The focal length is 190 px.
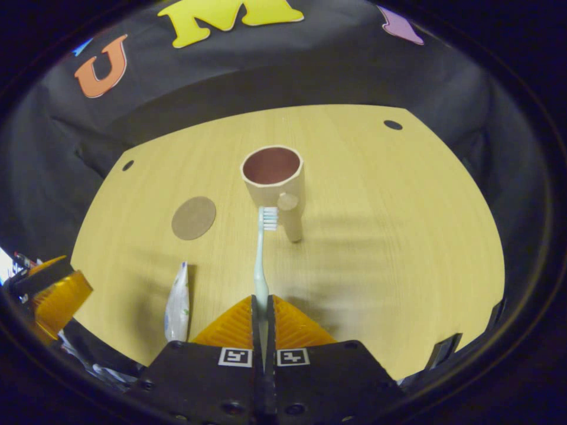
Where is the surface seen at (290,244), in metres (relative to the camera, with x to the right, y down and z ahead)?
(0.011, 0.051, 0.269)

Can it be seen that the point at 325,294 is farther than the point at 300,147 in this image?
No

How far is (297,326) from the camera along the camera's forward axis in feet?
0.309

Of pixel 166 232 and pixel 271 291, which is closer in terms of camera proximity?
pixel 271 291

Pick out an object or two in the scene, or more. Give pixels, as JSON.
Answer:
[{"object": "toothbrush", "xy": [261, 260]}]

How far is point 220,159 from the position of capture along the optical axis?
405 millimetres

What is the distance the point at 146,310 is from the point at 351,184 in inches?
17.27

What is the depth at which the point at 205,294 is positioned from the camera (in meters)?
0.234

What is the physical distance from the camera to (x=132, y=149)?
0.565m

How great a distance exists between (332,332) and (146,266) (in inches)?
12.92

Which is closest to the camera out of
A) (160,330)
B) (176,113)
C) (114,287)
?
(160,330)

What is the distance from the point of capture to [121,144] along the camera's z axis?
52.6cm

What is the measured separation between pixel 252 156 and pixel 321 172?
0.149 m

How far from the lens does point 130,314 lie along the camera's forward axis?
211mm

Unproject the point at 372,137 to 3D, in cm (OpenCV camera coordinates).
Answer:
(21.8, -20.5, 39.1)

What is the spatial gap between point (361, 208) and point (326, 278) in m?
0.136

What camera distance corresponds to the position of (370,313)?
0.641 ft

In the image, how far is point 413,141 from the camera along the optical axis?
1.224 ft
